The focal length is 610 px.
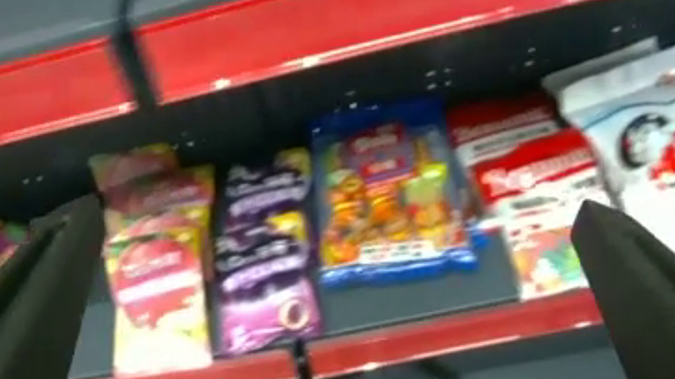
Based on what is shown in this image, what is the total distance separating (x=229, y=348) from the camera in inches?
24.90

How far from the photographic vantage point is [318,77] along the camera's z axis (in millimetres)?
728

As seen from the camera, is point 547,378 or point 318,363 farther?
point 547,378

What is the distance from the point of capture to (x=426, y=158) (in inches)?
27.67

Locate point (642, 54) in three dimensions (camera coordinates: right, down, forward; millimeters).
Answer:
(344, -150, 731)

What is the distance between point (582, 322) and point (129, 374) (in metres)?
0.483

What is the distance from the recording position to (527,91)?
770 millimetres

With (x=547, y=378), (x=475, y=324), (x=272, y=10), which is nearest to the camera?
(x=272, y=10)

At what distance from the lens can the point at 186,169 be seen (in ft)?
2.571

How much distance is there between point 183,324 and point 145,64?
0.397 metres

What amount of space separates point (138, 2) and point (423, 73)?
18.73 inches

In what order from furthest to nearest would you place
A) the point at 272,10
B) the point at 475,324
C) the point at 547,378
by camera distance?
the point at 547,378 > the point at 475,324 > the point at 272,10

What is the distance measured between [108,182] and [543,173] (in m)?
0.532

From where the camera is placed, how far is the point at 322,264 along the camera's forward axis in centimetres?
65.2

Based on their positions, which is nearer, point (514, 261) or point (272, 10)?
point (272, 10)

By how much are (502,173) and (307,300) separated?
24.7 centimetres

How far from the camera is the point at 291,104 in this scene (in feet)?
2.468

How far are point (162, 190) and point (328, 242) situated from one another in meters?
0.243

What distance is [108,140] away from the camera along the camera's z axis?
2.510 ft

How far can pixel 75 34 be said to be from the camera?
1.025ft

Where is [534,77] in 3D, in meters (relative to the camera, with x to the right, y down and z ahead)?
(0.238, -0.134, 0.772)

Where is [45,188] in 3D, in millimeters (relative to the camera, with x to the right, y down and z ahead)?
(-396, -1, 804)

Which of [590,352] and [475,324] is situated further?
[590,352]
